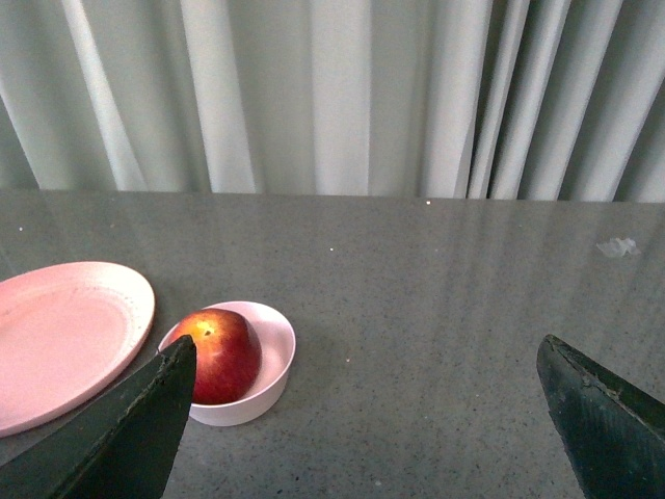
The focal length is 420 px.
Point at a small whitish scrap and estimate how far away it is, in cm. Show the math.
Location: (619, 246)
Opposite edges: (597, 247), (637, 247)
Apparent size = 637 - 597 = 40 px
Physical size ≈ 5.6 cm
Depth = focal length * physical size / apparent size = 420 * 5.6 / 40 = 58.8 cm
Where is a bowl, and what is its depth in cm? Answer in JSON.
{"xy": [272, 344], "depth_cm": 40.2}
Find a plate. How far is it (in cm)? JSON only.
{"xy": [61, 334], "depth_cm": 43.5}
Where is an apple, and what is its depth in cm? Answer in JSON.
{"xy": [217, 355], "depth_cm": 33.0}
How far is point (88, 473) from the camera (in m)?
0.06
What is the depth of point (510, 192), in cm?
68.2
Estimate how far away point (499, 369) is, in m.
0.40
